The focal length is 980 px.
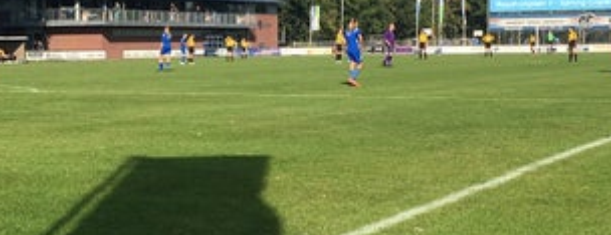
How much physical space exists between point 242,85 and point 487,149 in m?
16.3

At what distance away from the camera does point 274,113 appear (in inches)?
674

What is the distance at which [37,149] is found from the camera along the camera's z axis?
11731 mm

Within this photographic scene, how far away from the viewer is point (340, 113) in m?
17.2

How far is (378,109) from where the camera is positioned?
59.2ft

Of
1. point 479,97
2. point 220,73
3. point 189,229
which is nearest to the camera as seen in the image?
point 189,229

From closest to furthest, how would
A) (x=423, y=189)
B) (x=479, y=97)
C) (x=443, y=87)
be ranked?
(x=423, y=189)
(x=479, y=97)
(x=443, y=87)

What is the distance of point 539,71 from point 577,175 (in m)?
28.3

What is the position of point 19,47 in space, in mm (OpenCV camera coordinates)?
(-19893, -4879, 67164)

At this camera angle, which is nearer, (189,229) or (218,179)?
(189,229)

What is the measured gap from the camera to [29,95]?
22944 millimetres

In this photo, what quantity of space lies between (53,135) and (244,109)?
527 cm

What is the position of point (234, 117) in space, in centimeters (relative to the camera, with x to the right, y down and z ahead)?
(-119, 0, 1628)

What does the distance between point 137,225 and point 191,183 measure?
2.00 metres

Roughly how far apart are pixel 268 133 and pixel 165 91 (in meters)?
11.4

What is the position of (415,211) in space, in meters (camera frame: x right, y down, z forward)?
(0.85, 0.74, 7.70)

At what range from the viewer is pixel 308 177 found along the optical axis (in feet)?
31.2

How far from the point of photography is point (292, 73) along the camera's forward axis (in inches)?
1466

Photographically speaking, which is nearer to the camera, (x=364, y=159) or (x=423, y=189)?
(x=423, y=189)

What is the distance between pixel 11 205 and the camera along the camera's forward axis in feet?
26.0

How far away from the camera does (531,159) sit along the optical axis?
35.4 feet

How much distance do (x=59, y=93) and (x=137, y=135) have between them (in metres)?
11.2

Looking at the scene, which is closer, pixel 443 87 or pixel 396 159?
pixel 396 159
